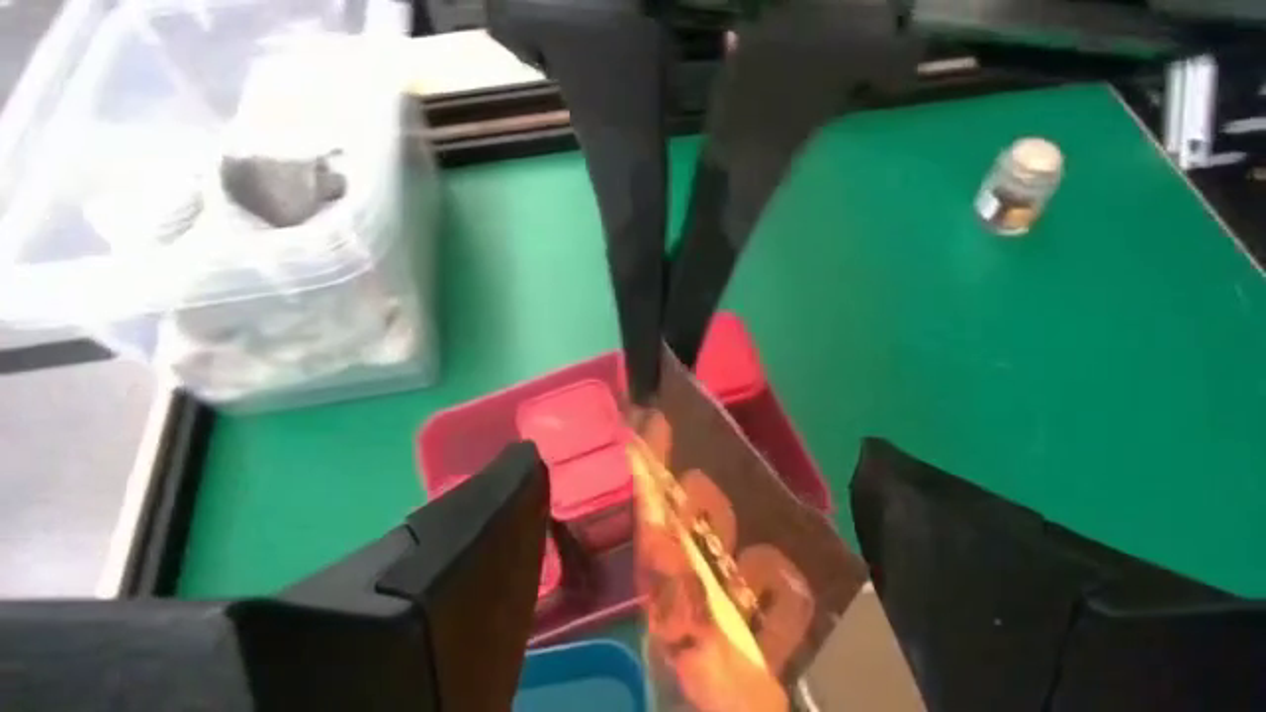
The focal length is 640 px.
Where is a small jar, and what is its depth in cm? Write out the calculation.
Position in the image: (1025, 175)
Edge pixels: (993, 169), (1046, 201)
Size in the image = √((1046 − 993)² + (201 − 169)²) = 62 px
Actual size ≈ 4.1 cm
Depth = focal length × actual size ÷ size in the image = 640 × 4.1 ÷ 62 = 42.3 cm
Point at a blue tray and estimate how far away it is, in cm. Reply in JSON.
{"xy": [582, 675], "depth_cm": 32.2}
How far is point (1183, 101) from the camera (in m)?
0.49
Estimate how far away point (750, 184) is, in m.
0.13
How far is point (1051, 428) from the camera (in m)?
0.40
